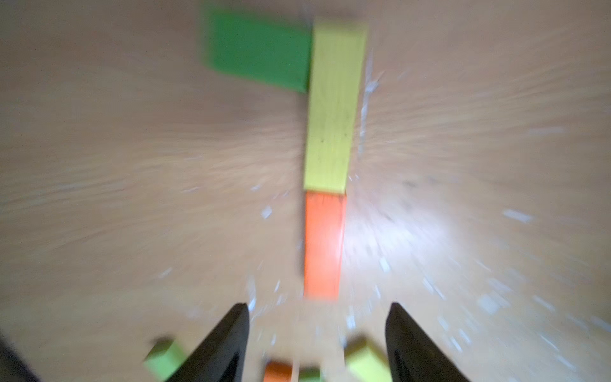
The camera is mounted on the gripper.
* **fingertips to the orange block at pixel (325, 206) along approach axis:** 7.8 centimeters
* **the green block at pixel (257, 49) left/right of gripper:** left
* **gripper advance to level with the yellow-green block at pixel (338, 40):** 9.1 centimeters
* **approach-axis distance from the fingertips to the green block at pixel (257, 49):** 9.3 centimeters
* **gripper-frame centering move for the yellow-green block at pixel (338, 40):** right by 1.6 centimeters / up by 10.7 centimeters
